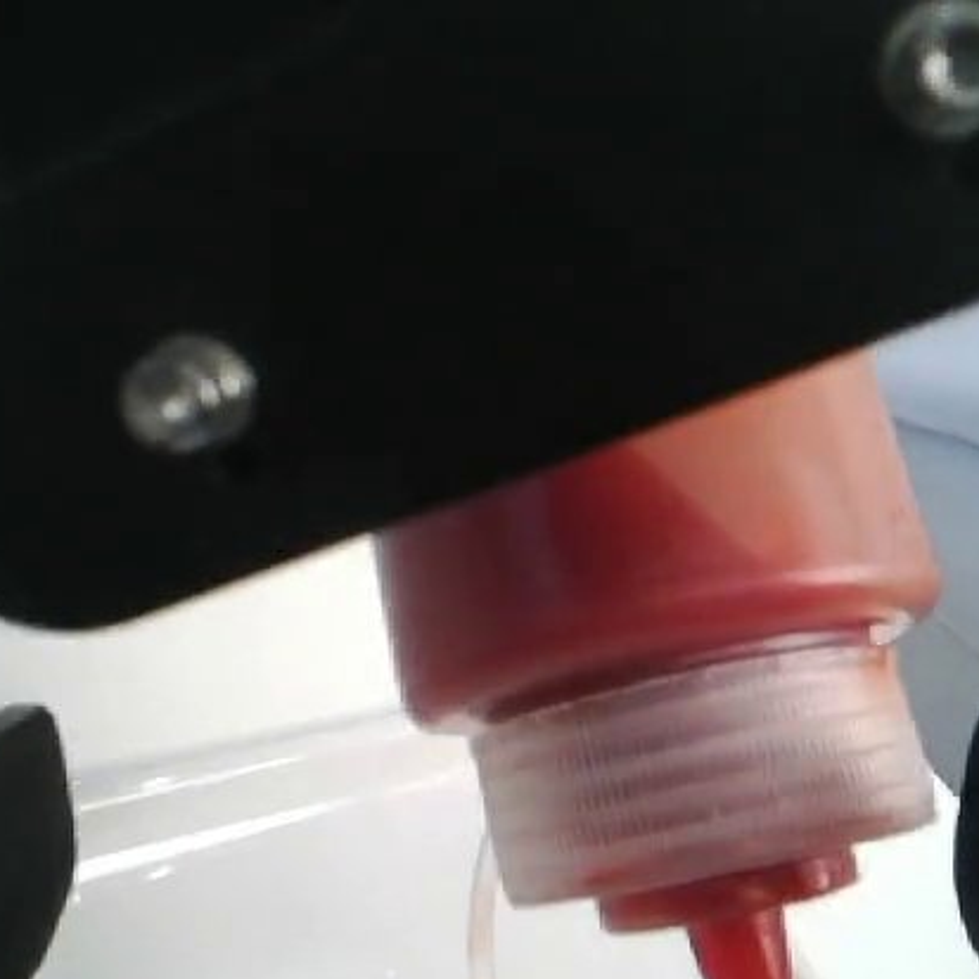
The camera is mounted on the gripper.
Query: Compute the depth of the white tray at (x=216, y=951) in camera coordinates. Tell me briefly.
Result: Approximately 268 mm.
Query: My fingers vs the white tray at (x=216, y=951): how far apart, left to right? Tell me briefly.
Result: From here, 64 mm left.
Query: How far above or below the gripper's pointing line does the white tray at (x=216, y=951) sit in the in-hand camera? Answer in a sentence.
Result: The white tray at (x=216, y=951) is 112 mm down.
